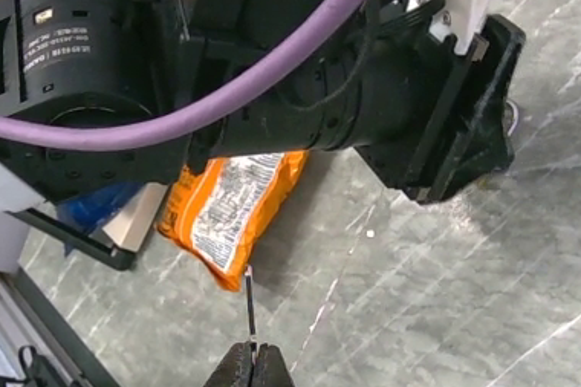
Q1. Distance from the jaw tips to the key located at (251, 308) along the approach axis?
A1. About 22.8 cm

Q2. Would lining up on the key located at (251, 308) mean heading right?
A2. Nope

